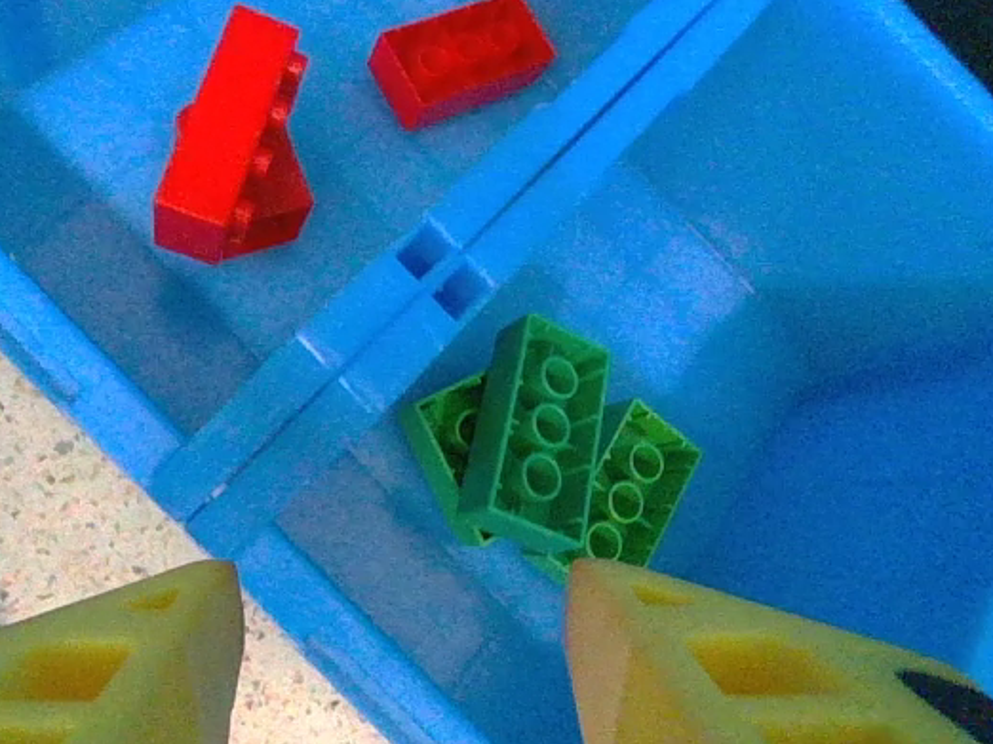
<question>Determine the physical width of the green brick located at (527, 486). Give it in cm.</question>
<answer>3.6 cm</answer>
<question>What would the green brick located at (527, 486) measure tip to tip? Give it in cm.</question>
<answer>6.6 cm</answer>
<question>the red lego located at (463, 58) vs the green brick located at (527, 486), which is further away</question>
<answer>The red lego</answer>
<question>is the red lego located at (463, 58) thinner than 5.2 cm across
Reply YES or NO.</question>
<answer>YES</answer>
